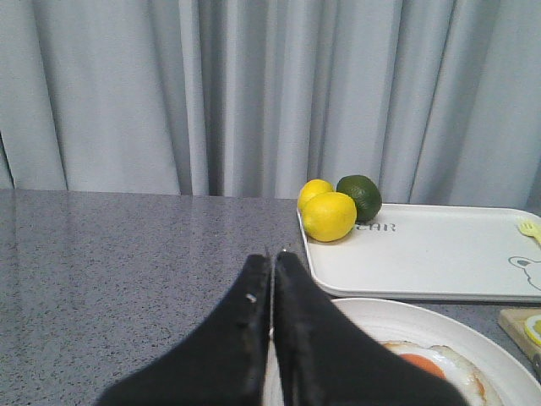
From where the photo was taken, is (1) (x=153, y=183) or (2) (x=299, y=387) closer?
(2) (x=299, y=387)

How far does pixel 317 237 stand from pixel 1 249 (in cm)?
39.2

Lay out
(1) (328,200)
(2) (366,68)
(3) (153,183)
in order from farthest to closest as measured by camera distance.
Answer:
(3) (153,183) → (2) (366,68) → (1) (328,200)

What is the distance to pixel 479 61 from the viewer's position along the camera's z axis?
2.340ft

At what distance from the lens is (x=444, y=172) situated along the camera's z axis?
76.1 cm

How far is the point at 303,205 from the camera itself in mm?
600

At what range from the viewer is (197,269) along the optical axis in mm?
481

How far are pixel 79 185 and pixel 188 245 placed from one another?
0.310 meters

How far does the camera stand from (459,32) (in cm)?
65.6

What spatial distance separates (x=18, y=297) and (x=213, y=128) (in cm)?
40.6

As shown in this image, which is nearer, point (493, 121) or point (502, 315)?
point (502, 315)

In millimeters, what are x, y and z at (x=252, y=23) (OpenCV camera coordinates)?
(-30, -257, 665)

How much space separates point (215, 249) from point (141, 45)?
0.344 meters

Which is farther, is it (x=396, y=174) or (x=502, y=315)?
(x=396, y=174)

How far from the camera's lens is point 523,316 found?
1.259 ft

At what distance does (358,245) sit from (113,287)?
30.4 centimetres

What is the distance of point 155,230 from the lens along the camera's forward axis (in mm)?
579

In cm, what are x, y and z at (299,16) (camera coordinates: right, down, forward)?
(4.4, -25.8, 64.2)

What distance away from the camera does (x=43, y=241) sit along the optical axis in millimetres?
536

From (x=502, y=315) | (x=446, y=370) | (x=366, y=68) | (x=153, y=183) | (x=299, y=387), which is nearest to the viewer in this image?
(x=299, y=387)

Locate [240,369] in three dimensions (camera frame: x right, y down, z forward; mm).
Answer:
(-5, 28, 62)

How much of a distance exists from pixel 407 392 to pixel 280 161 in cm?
67.9

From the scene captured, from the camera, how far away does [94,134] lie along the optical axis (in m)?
0.707
